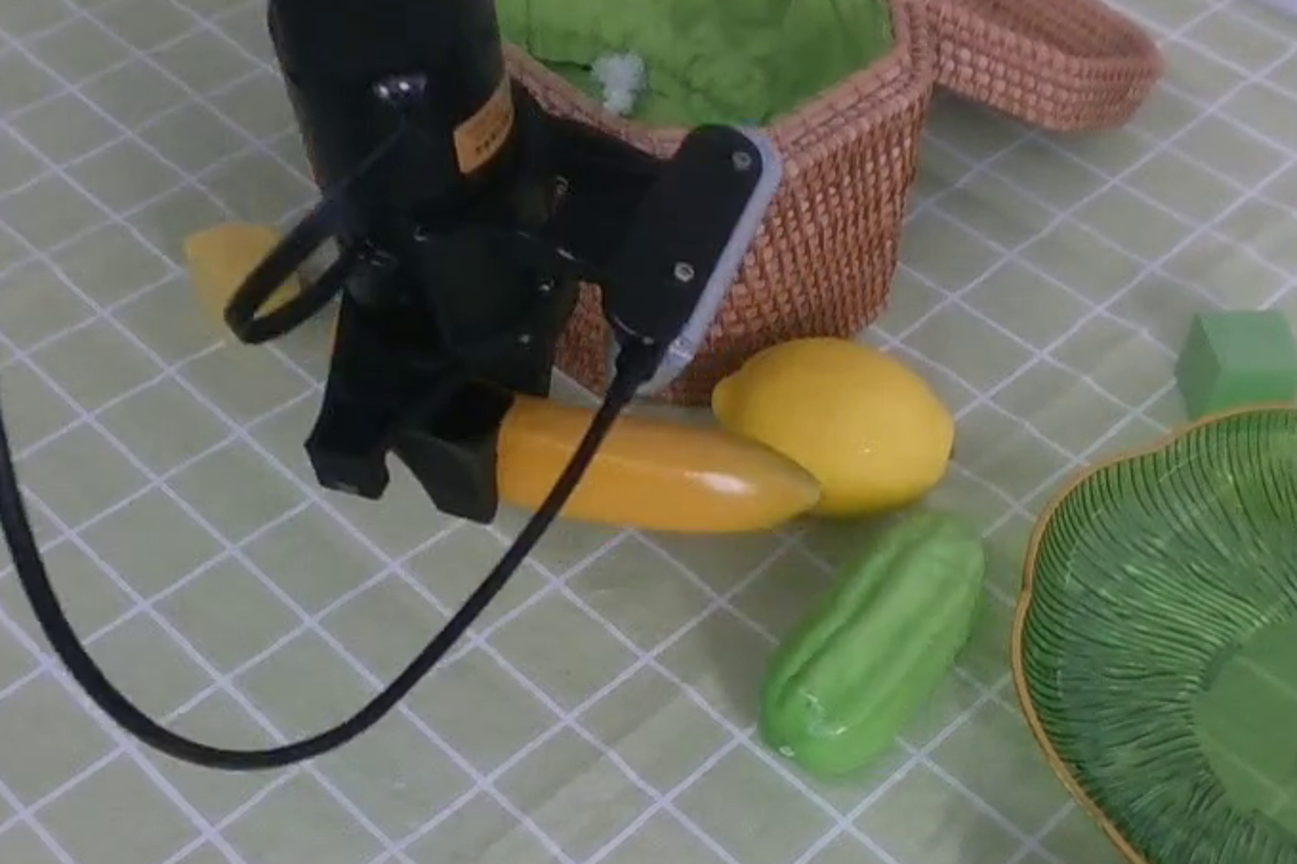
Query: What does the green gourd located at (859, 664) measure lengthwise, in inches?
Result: around 4.1 inches
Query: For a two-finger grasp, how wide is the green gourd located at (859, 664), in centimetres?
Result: around 4.7 centimetres
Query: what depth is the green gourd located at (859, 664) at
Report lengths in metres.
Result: around 0.570 metres
